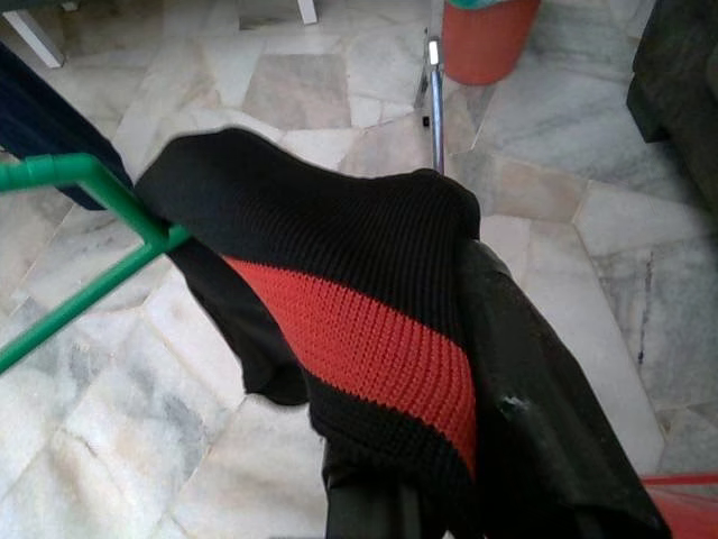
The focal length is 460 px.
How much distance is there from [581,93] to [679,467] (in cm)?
77.4

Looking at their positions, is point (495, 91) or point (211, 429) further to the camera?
point (495, 91)

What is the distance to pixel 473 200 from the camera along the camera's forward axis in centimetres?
9.0

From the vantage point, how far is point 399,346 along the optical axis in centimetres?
5.8

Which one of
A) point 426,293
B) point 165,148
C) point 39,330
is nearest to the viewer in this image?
point 426,293

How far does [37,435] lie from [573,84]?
133.3 centimetres

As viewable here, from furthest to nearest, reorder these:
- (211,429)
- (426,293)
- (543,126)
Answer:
(543,126) > (211,429) > (426,293)

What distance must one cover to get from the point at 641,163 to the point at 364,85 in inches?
25.22

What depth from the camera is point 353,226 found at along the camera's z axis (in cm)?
7.2

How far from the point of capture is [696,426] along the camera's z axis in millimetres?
746

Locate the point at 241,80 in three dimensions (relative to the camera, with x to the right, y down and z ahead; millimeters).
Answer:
(-310, -474, 1170)

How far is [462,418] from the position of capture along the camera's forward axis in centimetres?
5.6

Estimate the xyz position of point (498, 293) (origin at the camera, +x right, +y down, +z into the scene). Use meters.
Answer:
(0.021, 0.004, 0.068)

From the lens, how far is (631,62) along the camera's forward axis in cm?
105.3

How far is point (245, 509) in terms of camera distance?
2.471ft

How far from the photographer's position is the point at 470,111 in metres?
1.044

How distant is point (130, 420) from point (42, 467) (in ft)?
0.567

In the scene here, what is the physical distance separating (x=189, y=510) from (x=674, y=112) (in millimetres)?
1115

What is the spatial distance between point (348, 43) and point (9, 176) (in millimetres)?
1209

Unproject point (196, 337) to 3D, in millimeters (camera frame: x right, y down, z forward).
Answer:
(-324, 144, 889)

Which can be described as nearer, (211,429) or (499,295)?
(499,295)

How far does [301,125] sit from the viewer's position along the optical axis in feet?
3.549

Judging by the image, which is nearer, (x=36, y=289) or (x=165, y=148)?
(x=165, y=148)
